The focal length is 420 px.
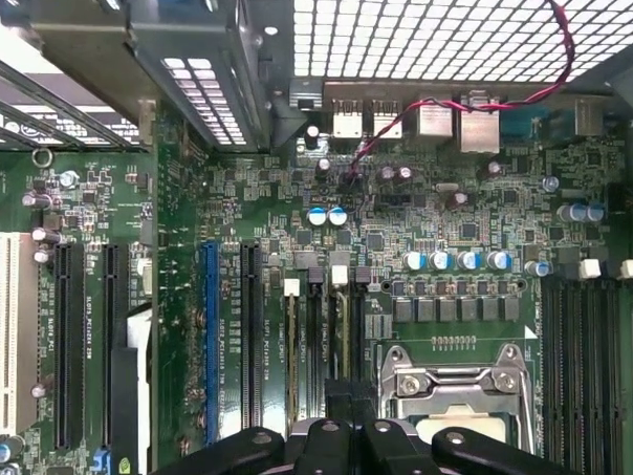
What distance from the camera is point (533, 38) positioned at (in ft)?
0.42

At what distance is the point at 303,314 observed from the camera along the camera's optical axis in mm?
192

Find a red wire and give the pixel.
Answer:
(569, 48)

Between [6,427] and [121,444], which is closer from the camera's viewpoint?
[121,444]

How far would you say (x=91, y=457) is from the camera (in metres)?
0.19

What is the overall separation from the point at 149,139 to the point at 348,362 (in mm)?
128

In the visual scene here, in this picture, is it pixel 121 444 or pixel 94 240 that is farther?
pixel 94 240

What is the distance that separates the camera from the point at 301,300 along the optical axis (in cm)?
19.1

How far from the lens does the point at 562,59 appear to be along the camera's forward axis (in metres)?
0.14

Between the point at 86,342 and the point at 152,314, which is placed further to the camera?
the point at 86,342

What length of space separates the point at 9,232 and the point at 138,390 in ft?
0.39

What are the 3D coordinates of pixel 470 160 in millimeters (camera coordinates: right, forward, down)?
(69, 186, -35)

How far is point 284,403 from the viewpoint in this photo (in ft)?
0.63

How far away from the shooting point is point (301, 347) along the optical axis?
7.58 inches

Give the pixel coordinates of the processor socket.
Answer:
(455, 395)

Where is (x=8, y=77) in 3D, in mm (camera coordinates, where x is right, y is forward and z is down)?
(-87, 117, -45)

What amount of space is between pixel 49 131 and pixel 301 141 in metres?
0.10

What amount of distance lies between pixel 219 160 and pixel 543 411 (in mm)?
196

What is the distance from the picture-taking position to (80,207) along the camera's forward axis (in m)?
0.19
